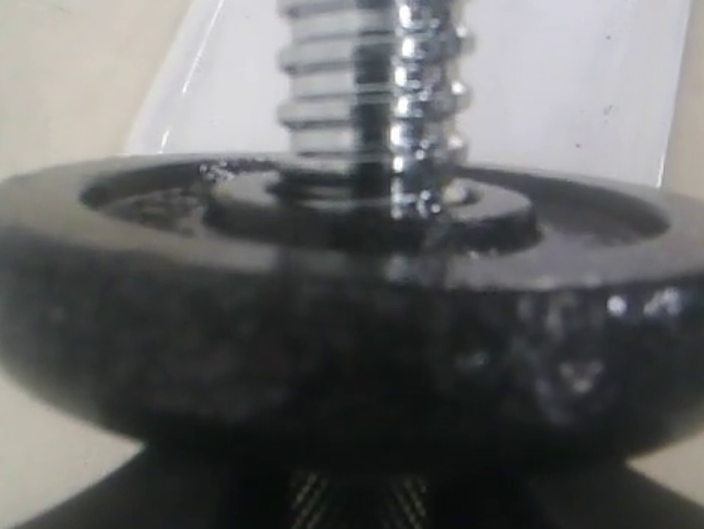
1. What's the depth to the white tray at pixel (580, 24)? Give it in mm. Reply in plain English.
Approximately 288 millimeters.
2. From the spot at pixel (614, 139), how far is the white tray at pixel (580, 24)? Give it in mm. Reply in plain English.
About 55 millimeters apart.
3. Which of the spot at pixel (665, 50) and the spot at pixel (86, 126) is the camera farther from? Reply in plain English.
The spot at pixel (86, 126), it's more distant.
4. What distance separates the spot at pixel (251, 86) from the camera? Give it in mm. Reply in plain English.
About 314 millimeters.
